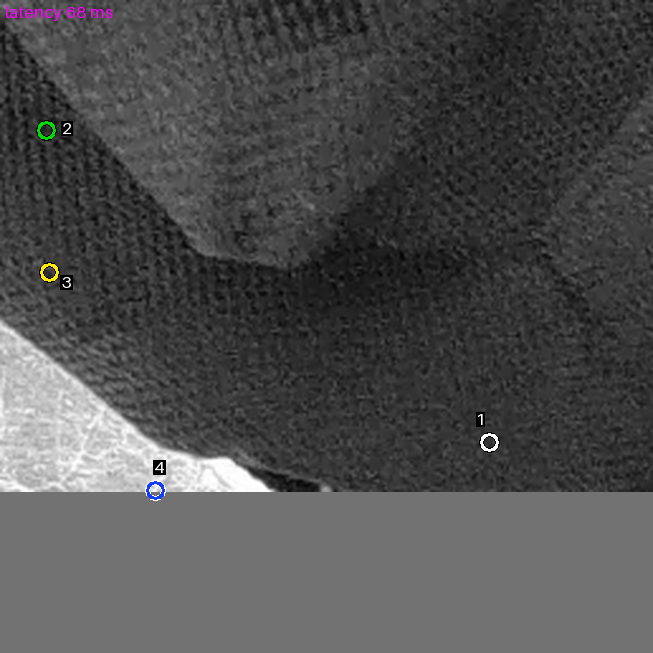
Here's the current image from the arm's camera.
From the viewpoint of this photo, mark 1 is 9.5 cm away.
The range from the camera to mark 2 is 9.6 cm.
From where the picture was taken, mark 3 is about 9.6 cm away.
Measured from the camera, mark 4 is 20.0 cm away.
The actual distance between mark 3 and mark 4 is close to 11.4 cm.
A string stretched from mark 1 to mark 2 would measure 5.0 cm.
